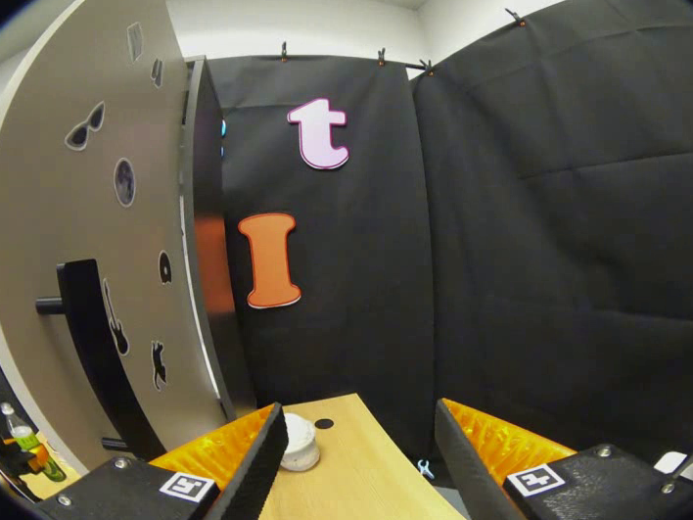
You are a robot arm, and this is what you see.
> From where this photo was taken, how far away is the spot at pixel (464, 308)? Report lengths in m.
Roughly 1.004 m.
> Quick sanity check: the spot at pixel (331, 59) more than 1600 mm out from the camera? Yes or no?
no
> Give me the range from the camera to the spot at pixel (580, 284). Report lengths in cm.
I'd estimate 58.8 cm.
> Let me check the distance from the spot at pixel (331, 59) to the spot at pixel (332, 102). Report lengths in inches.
I'd say 9.2 in.
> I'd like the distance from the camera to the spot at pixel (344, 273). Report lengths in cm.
Its depth is about 99.6 cm.
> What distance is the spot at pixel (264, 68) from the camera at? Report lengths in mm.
I'd say 864 mm.
